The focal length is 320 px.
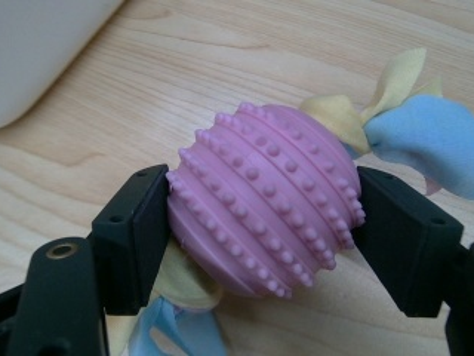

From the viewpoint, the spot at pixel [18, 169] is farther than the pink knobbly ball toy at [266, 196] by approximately 7.9 centimetres.
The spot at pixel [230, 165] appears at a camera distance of 8.3 centimetres.
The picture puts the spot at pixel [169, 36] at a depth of 18.8 centimetres.
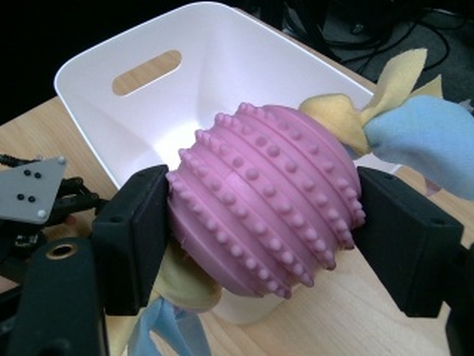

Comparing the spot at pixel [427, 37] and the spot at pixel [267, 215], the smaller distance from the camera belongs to the spot at pixel [267, 215].
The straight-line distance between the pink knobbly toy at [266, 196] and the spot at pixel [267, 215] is 0.5 centimetres.
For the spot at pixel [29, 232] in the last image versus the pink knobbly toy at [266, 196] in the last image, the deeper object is the spot at pixel [29, 232] in the last image.
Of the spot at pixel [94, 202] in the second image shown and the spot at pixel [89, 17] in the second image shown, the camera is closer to the spot at pixel [94, 202] in the second image shown.
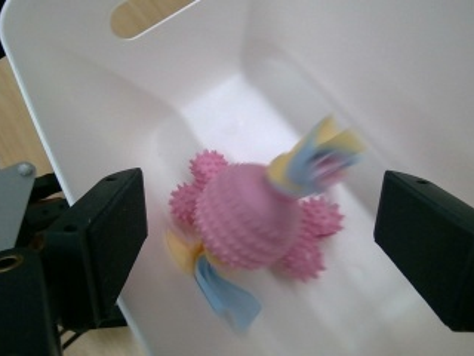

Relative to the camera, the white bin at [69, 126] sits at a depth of 14.8 centimetres.
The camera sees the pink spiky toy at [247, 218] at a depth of 15.8 centimetres.
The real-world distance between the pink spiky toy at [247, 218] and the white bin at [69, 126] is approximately 9.5 centimetres.
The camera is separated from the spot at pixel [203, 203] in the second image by 8.8 centimetres.
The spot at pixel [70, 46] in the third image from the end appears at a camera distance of 17.0 centimetres.
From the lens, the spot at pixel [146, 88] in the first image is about 17.5 centimetres away.
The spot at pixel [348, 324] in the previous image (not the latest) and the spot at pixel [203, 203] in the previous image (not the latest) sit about 26.0 centimetres from each other.
